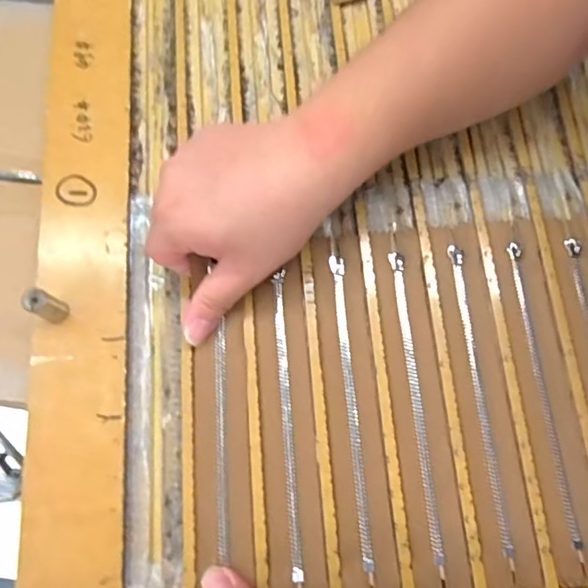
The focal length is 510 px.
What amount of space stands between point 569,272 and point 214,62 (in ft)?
1.001

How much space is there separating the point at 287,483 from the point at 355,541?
5.1 cm

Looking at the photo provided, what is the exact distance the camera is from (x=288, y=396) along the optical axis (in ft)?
1.057

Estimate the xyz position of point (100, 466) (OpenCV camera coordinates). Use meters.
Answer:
(-0.114, 0.103, 0.309)

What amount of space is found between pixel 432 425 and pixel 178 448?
0.517 feet

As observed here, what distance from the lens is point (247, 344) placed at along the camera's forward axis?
328 millimetres

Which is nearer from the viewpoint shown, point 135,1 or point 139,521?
point 139,521

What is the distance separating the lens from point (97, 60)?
0.392 metres

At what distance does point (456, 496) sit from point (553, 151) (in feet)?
0.837

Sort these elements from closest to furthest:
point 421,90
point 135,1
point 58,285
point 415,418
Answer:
point 421,90 < point 415,418 < point 58,285 < point 135,1

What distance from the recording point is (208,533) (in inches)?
11.77

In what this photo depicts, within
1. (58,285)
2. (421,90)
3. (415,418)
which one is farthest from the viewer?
(58,285)

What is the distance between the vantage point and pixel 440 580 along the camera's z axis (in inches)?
11.30

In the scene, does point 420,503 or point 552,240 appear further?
point 552,240

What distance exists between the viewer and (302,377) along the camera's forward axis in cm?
32.5

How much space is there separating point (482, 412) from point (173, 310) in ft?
0.688

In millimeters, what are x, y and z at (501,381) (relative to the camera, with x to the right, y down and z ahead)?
(133, 56, 317)

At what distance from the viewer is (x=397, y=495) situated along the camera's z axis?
0.983ft

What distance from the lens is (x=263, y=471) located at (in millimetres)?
307

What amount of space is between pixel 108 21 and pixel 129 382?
0.282 m

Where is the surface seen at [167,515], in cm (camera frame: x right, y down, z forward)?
(-7.4, 13.1, 30.5)

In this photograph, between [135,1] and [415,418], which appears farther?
[135,1]

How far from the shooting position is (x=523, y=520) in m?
0.293
